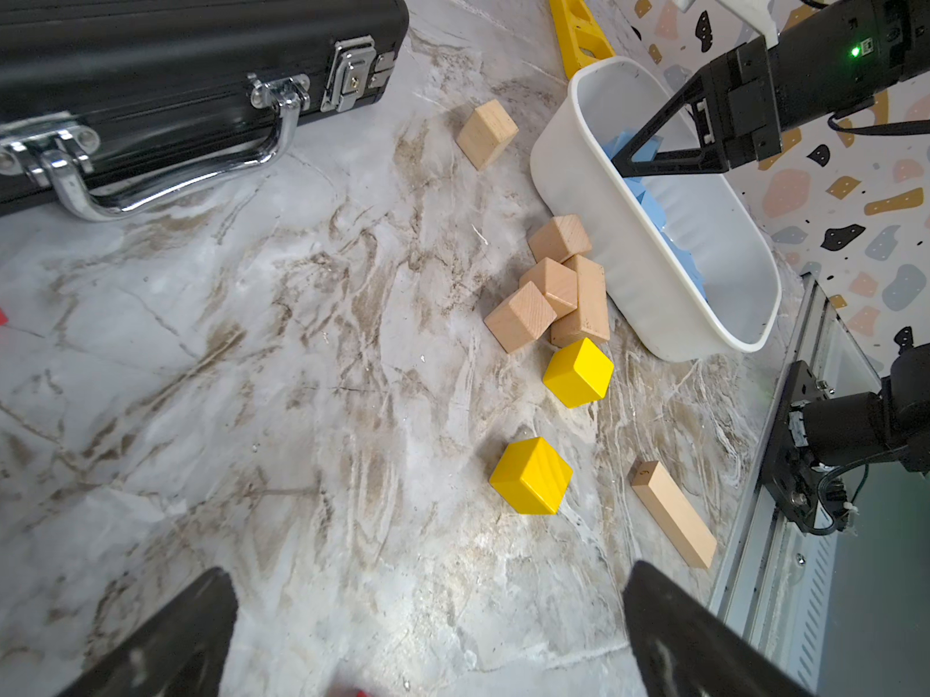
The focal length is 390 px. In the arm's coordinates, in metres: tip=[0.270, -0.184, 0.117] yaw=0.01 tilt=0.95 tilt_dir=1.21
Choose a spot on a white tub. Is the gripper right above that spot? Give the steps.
White tub: at (686, 327)
Where the gripper would land: (328, 560)
Offset right in the picture ≈ 0.248 m
Offset up in the picture ≈ 0.146 m
Picture right, in the arm's axes = (cos(yaw), sin(yaw)) = (cos(0.01), sin(0.01)) = (1.000, 0.010)
Picture up, in the arm's axes = (-sin(yaw), cos(yaw)) = (-0.010, 1.000)
Move = offset right · picture right + offset up · picture up = 0.248 · (1.000, 0.010) + 0.146 · (-0.010, 1.000) = (0.247, 0.148) m
Target = tip + move = (0.270, -0.184) + (0.247, 0.148) = (0.517, -0.036) m
Length of the move = √(0.247² + 0.148²) = 0.288 m
Lined up (within 0.02 m)? 0.288 ≥ 0.02, so no
